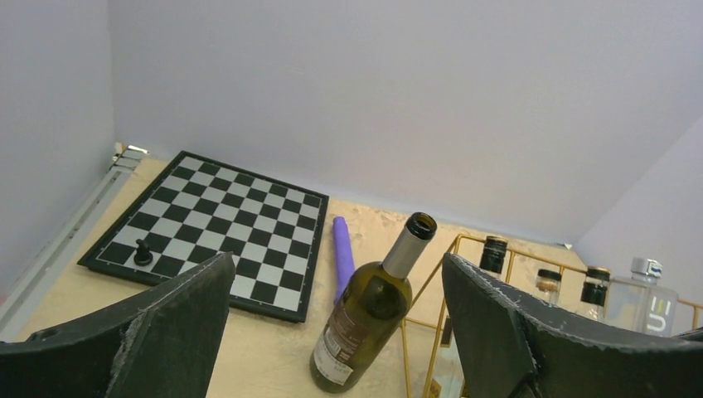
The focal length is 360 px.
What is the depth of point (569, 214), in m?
0.94
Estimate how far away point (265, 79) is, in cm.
66.2
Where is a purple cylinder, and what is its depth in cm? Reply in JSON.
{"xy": [340, 231], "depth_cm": 68.5}
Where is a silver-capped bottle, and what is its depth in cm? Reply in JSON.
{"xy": [640, 304], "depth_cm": 48.0}
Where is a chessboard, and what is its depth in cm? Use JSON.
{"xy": [210, 209], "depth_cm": 62.2}
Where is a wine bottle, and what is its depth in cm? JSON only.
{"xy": [372, 307], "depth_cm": 36.7}
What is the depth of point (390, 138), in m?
0.76
